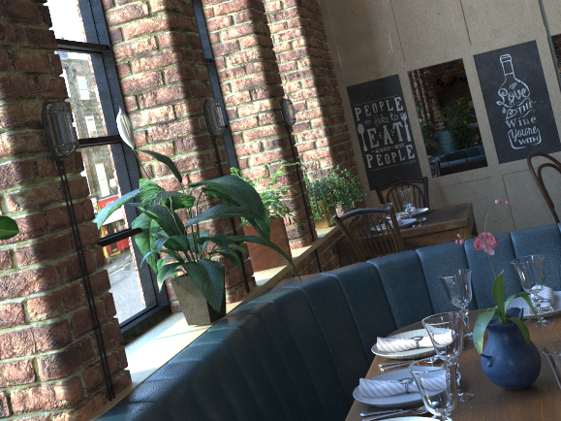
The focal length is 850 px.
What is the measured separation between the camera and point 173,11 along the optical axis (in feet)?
10.2

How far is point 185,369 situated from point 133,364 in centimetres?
27

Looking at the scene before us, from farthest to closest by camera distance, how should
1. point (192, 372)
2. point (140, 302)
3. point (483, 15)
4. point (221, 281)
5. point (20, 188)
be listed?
point (483, 15), point (140, 302), point (221, 281), point (192, 372), point (20, 188)

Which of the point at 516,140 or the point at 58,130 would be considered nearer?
the point at 58,130

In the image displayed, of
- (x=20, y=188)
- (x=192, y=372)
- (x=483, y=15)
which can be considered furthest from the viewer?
(x=483, y=15)

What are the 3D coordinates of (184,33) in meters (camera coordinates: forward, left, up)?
(3.18, 0.36, 0.67)

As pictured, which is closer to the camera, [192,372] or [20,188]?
[20,188]

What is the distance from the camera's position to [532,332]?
252 centimetres

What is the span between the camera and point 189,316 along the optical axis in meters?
2.82

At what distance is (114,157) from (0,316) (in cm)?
118

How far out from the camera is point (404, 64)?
19.8 ft

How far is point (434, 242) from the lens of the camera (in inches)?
190

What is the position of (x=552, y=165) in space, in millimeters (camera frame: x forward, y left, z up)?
(5729, -1769, 302)

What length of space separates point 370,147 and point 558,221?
53.8 inches

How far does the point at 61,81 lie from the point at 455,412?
4.11 feet

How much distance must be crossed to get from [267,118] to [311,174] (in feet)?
4.18

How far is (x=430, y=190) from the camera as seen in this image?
20.1 feet

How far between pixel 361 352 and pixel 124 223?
3.21ft

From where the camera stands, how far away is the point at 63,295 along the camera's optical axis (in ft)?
6.55

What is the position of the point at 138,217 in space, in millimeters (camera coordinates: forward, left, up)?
(3013, 505, -26)

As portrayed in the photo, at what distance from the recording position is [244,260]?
11.1ft

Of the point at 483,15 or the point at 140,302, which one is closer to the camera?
the point at 140,302

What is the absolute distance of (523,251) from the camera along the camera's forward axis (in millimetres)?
3222
